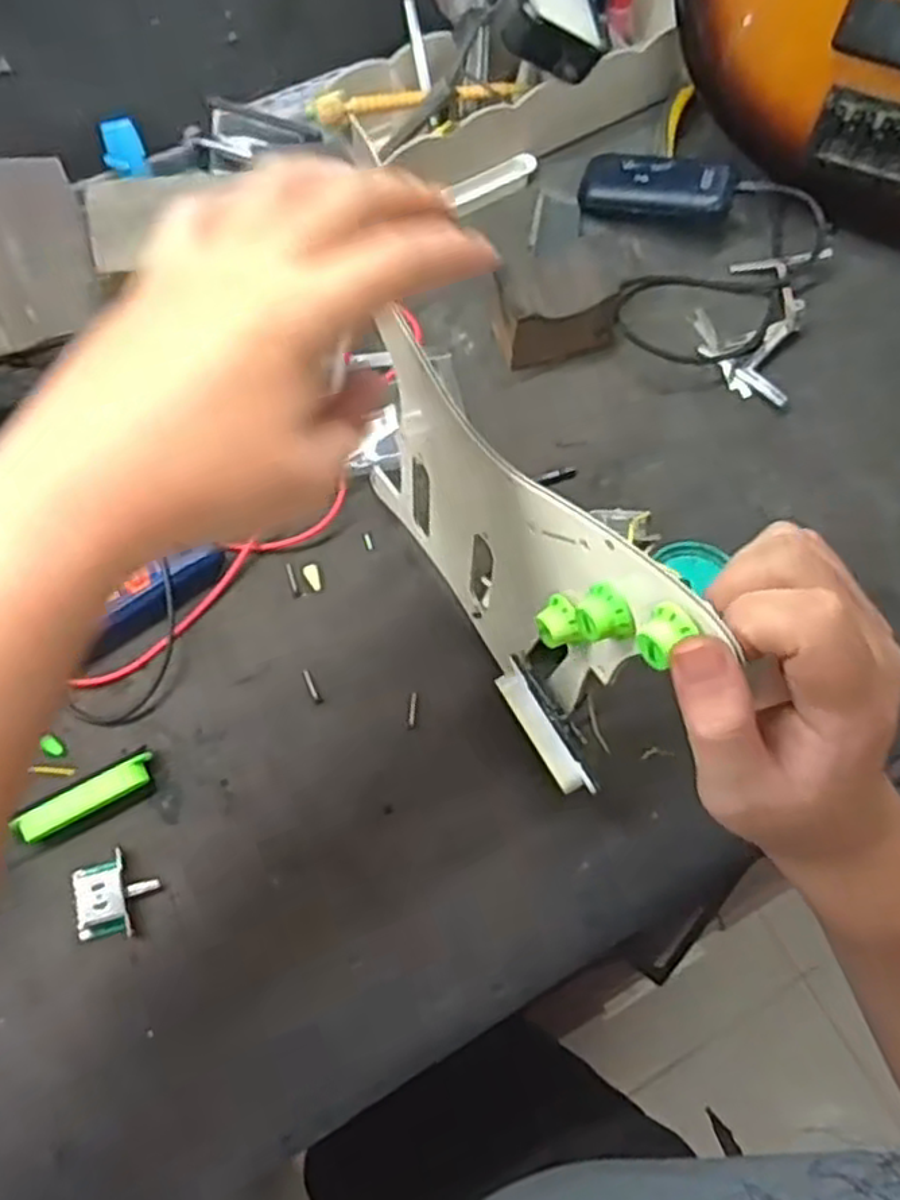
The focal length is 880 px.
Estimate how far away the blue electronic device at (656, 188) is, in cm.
63.0
